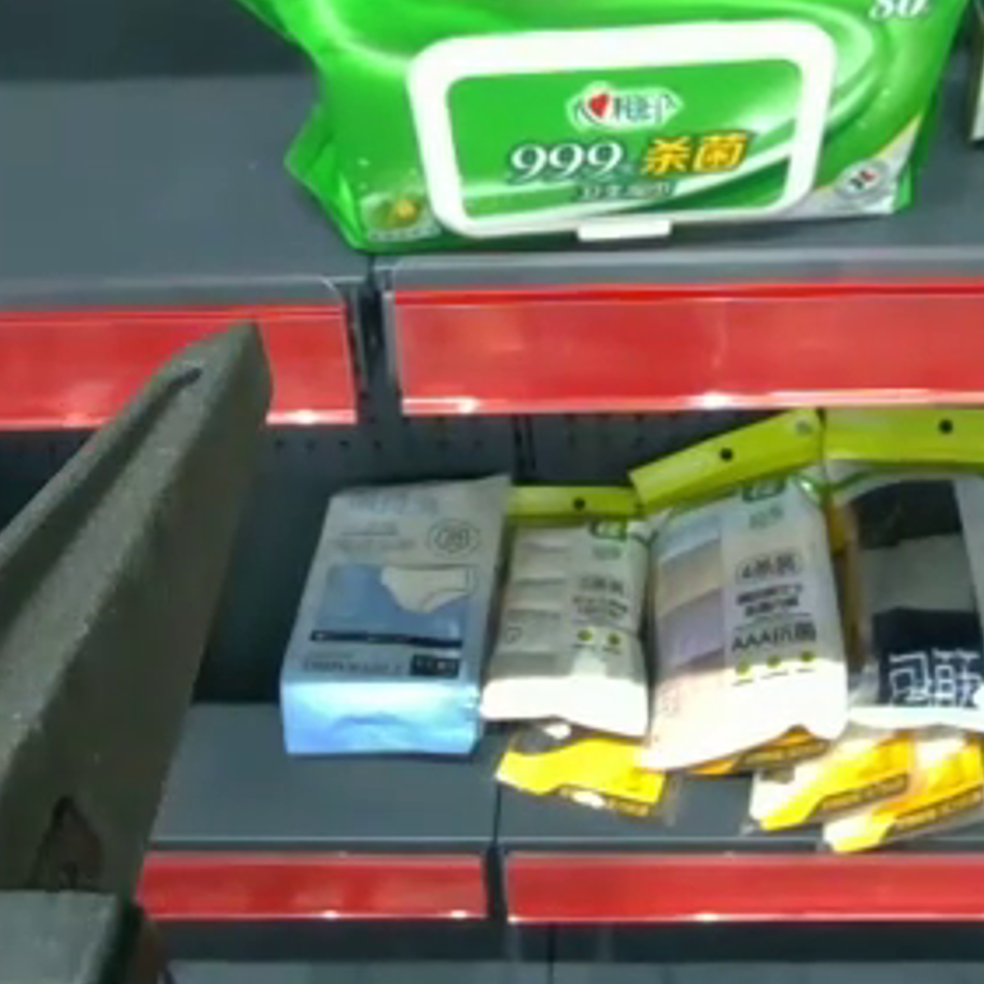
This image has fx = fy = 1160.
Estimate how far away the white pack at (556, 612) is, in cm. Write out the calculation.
Physical size ≈ 9.0 cm
Opposite edges: (499, 612), (642, 612)
Size in the image = 642 - 499 = 143 px
Distance = focal length × physical size / size in the image = 1160 × 9.0 / 143 = 73.0 cm
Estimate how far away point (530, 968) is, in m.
0.718
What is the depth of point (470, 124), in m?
0.307
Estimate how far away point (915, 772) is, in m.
0.622
